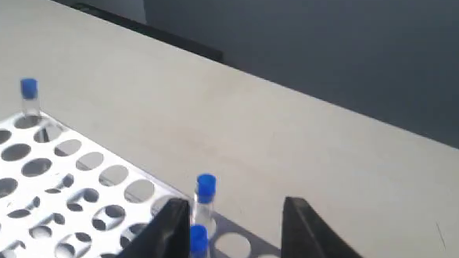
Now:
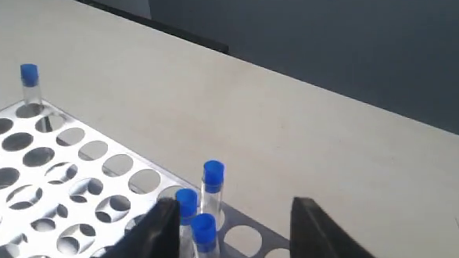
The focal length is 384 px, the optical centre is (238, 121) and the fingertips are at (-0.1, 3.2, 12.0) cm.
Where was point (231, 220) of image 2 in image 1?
[221, 228]
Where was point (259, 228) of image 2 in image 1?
[248, 236]
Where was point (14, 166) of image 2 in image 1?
[12, 176]
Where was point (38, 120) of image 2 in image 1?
[36, 132]
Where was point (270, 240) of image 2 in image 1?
[259, 247]
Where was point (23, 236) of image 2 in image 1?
[20, 243]
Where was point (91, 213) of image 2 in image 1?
[87, 221]
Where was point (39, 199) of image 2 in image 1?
[37, 207]
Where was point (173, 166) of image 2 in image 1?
[167, 176]
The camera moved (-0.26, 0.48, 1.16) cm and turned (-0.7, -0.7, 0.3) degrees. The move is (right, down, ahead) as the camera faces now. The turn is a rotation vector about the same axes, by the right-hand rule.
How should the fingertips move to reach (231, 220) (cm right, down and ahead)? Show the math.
In image 1: (221, 228)
Lens distortion: small
With the camera's turn undone = (221, 228) rotated by (0.7, 0.7, -0.3) degrees = (226, 223)
Disparity in x = 226 − 231 = -5 px, too small to triangulate
Depth ≈ 22.6 cm
Right of the camera = (x − centre x) × depth / focal length = (231 − 238) × 22.6 / 384 = -0.4 cm
Down from the camera = (y − centre y) × depth / focal length = (220 − 121) × 22.6 / 384 = 5.8 cm
From the fingertips = (right, down, depth) − fingertips = (-0.4, 5.8, 22.6) − (-0.1, 3.2, 12.0) = (-0.3, 2.6, 10.6) cm
Would closing now pinch that exact spot? no
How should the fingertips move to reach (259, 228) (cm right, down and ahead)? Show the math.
In image 1: (248, 236)
Lens distortion: small
With the camera's turn undone = (248, 236) rotated by (0.7, 0.7, -0.3) degrees = (253, 231)
Disparity in x = 253 − 259 = -6 px, too small to triangulate
Depth ≈ 22.0 cm
Right of the camera = (x − centre x) × depth / focal length = (259 − 238) × 22.0 / 384 = 1.2 cm
Down from the camera = (y − centre y) × depth / focal length = (228 − 121) × 22.0 / 384 = 6.1 cm
From the fingertips = (right, down, depth) − fingertips = (1.2, 6.1, 22.0) − (-0.1, 3.2, 12.0) = (1.3, 2.9, 10.0) cm
Would closing now pinch that exact spot? no
